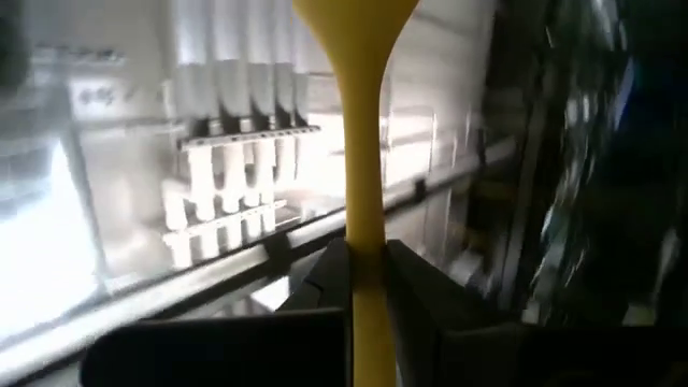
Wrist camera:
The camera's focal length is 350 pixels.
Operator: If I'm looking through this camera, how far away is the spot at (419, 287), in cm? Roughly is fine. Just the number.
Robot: 7
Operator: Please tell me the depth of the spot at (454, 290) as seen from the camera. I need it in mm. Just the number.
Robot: 71
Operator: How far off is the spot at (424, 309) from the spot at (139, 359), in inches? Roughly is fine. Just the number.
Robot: 2
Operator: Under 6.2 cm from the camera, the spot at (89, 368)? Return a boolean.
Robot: true
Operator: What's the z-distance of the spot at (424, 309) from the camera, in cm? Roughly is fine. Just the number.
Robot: 7
